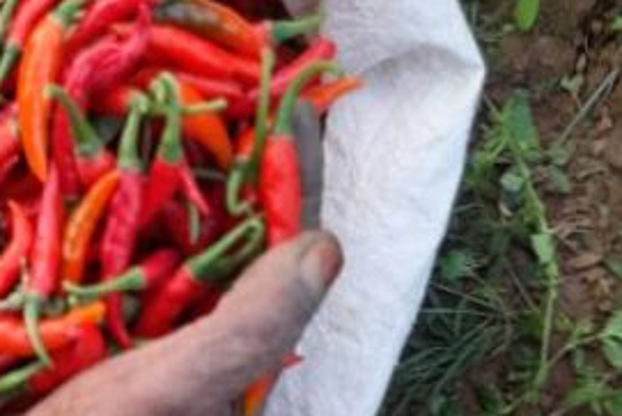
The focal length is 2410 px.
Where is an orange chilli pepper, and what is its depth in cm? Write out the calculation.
Position in the image: (86, 226)
Opposite edges: (65, 281), (111, 171)
Size in pixels = √((111 - 65)² + (281 - 171)²) = 119 px
Physical size ≈ 3.5 cm
Depth = focal length × physical size / size in pixels = 2410 × 3.5 / 119 = 70.9 cm
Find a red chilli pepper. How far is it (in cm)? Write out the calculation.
Position in the image: (125, 219)
Opposite edges: (113, 336), (134, 106)
Size in pixels = √((134 - 113)² + (336 - 106)²) = 231 px
Physical size ≈ 6.8 cm
Depth = focal length × physical size / size in pixels = 2410 × 6.8 / 231 = 70.9 cm
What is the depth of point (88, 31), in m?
0.722
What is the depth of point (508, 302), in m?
0.901
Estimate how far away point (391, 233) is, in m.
0.775
